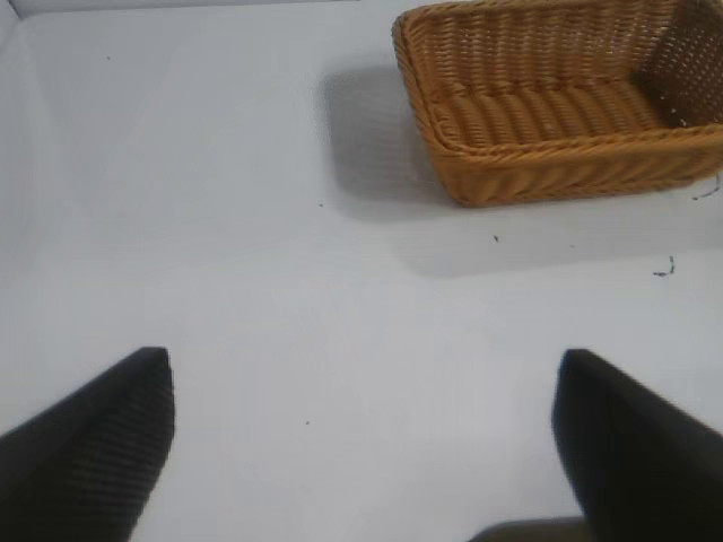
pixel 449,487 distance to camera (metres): 0.32
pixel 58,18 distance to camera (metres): 0.59
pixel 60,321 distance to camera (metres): 0.38
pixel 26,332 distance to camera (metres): 0.38
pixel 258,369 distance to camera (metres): 0.36
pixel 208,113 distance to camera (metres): 0.50
